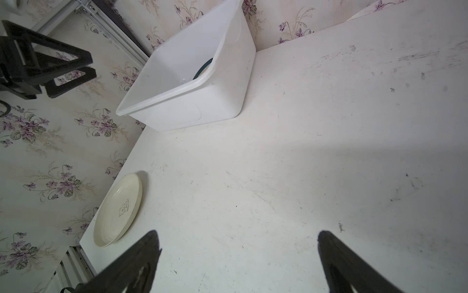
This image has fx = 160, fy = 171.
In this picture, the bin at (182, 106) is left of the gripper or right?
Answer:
left
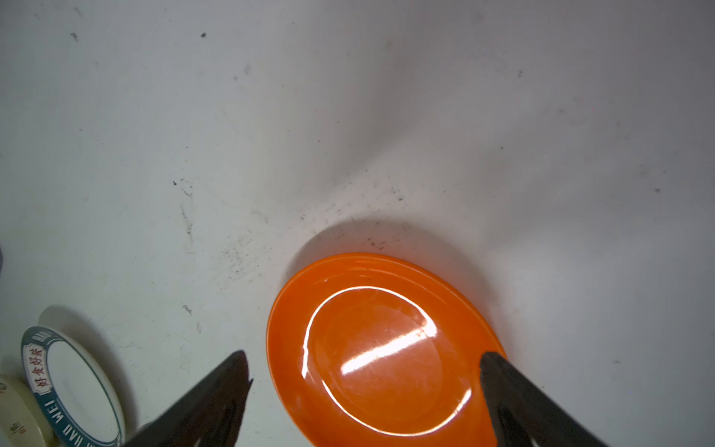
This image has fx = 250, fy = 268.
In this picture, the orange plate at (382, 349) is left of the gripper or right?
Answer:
right
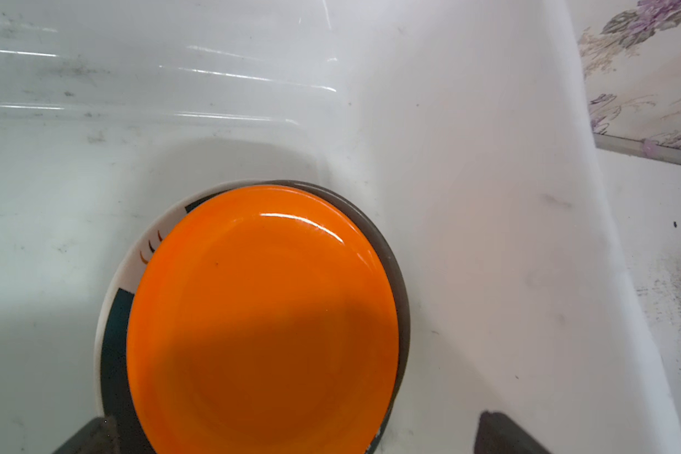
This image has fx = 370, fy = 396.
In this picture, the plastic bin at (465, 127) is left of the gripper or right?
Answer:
right
